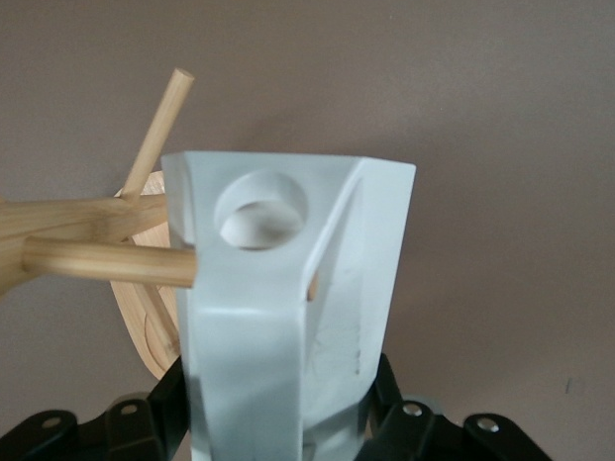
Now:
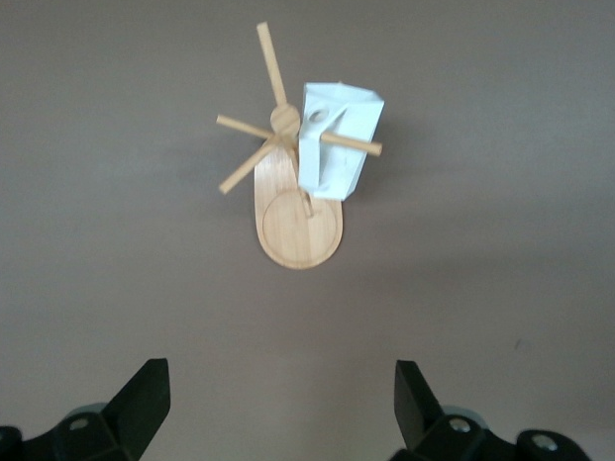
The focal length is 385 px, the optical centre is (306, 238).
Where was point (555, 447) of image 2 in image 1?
on the gripper
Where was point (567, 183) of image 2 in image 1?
[583, 148]
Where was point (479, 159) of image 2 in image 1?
[458, 145]
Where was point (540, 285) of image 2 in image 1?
[579, 299]
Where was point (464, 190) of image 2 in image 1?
[448, 196]
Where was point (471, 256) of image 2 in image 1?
[481, 289]
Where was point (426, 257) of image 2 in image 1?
[418, 311]
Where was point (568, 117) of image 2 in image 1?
[564, 51]
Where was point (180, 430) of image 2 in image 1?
out of view
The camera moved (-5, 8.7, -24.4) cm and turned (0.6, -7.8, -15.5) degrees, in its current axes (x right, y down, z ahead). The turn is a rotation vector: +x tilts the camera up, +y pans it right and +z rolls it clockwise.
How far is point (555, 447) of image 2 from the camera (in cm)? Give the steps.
Same point in image 1: it moves with the camera, so can't triangulate
Estimated depth: about 9.3 cm
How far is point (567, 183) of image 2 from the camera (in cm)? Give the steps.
Same point in image 1: (583, 148)
Lens distortion: small
Without the rotation = (583, 148) rotated by (-0.6, 7.8, 15.5) degrees = (687, 236)
Shift in x = 687 - 567 = 120 px
Pixels from centre = 687 - 306 = 381 px
Depth = (focal length * move right - pixels from centre * move ahead) / shift = (385 * (-5) - 381 * (-24.4)) / 120 = (-1925 - (-9296.4)) / 120 = 7371.4 / 120 = 61.4 cm
